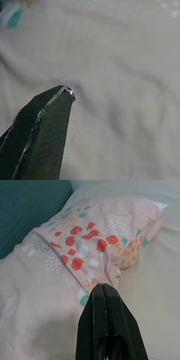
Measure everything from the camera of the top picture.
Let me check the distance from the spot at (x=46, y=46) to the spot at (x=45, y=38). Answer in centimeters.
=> 1.0
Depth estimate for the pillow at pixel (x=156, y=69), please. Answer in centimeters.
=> 30.6
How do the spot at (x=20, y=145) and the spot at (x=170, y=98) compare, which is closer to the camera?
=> spot at (x=20, y=145)
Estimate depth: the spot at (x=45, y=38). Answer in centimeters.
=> 34.6
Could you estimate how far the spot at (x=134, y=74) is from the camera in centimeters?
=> 30.7
